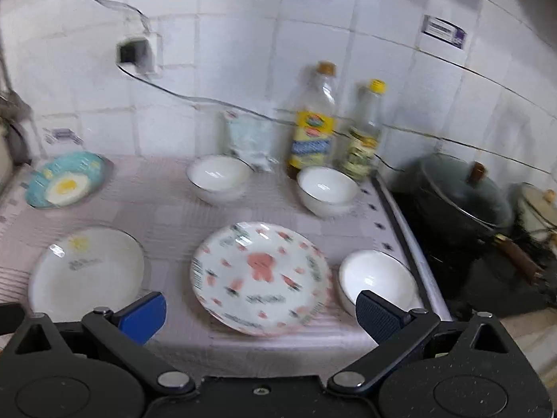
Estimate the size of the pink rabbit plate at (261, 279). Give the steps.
Physical size ~ 20.0 cm
Opposite edges: (204, 241), (315, 315)
Size in pixels = sqrt((315 - 204)**2 + (315 - 241)**2) = 133 px
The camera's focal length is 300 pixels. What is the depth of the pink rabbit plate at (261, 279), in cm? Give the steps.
Distance from the camera = focal length * physical size / size in pixels = 300 * 20.0 / 133 = 45.1 cm
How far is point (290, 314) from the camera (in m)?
0.406
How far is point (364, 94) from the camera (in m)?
0.583
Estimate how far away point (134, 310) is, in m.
0.102
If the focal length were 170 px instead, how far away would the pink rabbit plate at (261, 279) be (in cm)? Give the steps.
Distance from the camera = focal length * physical size / size in pixels = 170 * 20.0 / 133 = 25.6 cm
